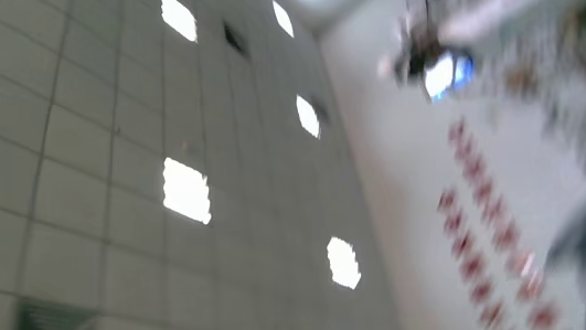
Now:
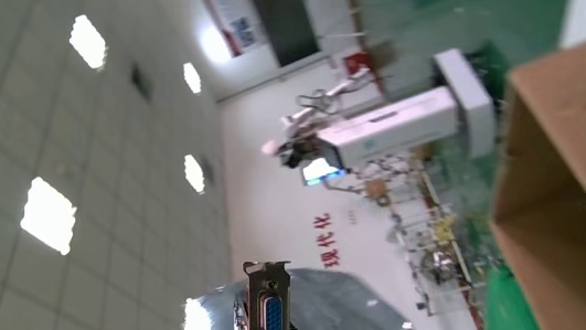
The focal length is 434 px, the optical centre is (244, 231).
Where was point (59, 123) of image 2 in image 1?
[172, 103]
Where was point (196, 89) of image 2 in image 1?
[291, 30]
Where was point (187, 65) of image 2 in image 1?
[275, 8]
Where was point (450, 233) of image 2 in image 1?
out of view
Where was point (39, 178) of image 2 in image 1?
[168, 158]
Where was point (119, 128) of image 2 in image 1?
[226, 92]
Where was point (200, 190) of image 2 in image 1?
[316, 133]
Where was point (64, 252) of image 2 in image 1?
[206, 221]
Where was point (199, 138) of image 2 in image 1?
[304, 79]
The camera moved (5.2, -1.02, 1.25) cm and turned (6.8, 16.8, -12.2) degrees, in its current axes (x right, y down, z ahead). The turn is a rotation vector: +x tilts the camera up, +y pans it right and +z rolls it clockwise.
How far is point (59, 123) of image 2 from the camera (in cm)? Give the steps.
Same point in image 1: (172, 103)
Lens distortion: small
With the camera's turn undone = (172, 103) rotated by (-6.8, -16.8, 12.2) degrees = (62, 122)
Parallax in x = 62 − 59 = 3 px, too small to triangulate
Depth by eye ≈ 452.4 cm
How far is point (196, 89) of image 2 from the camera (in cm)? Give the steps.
Same point in image 1: (291, 30)
Lens distortion: small
With the camera's turn undone = (291, 30) rotated by (-6.8, -16.8, 12.2) degrees = (199, 90)
Parallax in x = 199 − 196 = 3 px, too small to triangulate
Depth by eye ≈ 840.0 cm
